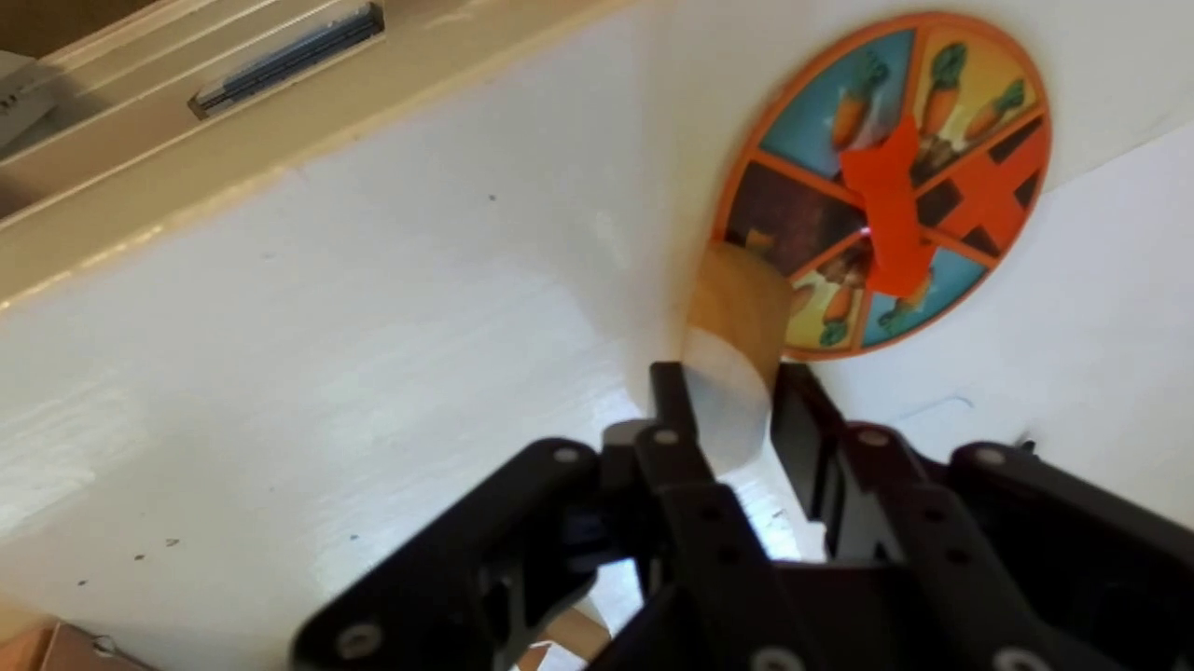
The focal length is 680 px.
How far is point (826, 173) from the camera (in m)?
0.171
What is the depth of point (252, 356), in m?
0.156
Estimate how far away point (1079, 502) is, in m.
0.107
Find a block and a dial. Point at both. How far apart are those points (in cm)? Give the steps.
Block: at (739, 311), depth ≈ 16.6 cm
Dial: at (802, 211), depth ≈ 17.6 cm
Gap in the image plane ≈ 3.2 cm
Depth gap = 17.6 − 16.6 = 1.0 cm
Distance = √(gap in the image plane² + depth gap²) = √(3.2² + 1.0²) = 3.4 cm
